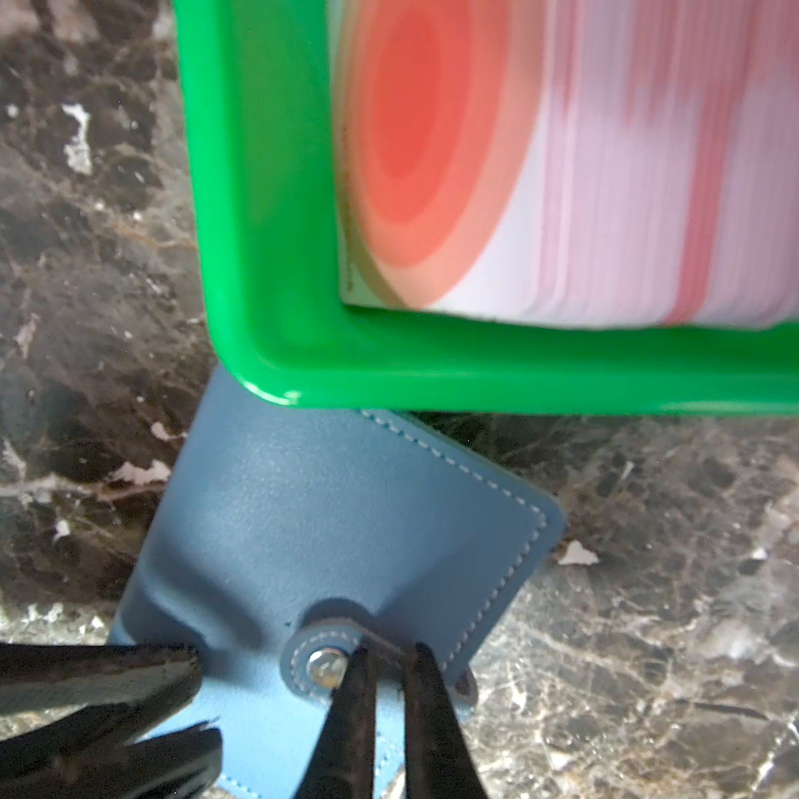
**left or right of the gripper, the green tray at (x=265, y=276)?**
left

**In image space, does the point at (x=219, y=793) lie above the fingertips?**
no

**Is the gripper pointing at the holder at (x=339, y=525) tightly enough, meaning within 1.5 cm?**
no

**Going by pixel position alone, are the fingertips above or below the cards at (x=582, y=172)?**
below

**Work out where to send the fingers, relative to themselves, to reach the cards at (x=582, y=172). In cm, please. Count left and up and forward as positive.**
[-1.9, 8.8, -1.3]

